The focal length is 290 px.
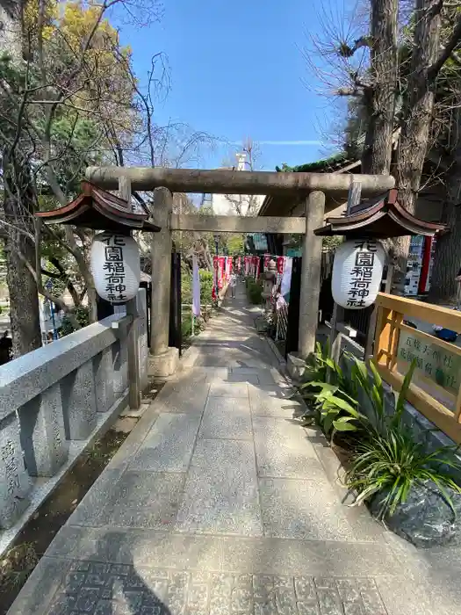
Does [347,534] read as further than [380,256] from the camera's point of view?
No

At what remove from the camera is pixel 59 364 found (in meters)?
2.65

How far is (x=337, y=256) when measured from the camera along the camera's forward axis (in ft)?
12.3

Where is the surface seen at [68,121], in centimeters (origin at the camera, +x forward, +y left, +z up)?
(616, 342, 391)

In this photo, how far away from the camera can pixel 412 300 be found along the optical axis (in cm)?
316

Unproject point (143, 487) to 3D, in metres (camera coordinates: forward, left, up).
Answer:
(2.79, 0.83, -1.71)

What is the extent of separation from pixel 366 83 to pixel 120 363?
7054mm

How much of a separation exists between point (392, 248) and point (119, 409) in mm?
6230

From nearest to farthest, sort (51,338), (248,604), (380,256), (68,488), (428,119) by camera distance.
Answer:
(248,604) < (68,488) < (380,256) < (428,119) < (51,338)

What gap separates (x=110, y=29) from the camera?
6027 millimetres

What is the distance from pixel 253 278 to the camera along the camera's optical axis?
1977 centimetres

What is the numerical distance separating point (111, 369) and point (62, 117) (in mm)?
5795

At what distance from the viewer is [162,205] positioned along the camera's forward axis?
525 centimetres

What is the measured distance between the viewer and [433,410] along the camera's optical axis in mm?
2711

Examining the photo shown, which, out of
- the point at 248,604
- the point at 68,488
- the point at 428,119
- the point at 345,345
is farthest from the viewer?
the point at 428,119

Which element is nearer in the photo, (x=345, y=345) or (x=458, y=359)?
(x=458, y=359)

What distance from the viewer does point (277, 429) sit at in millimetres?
3910

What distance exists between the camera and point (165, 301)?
5.45 meters

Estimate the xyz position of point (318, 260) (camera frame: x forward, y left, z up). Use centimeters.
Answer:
(534, -160, 86)

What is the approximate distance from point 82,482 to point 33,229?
17.7ft

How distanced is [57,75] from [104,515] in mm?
7151

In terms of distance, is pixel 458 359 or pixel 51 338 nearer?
pixel 458 359

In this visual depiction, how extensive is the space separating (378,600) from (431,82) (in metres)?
7.84
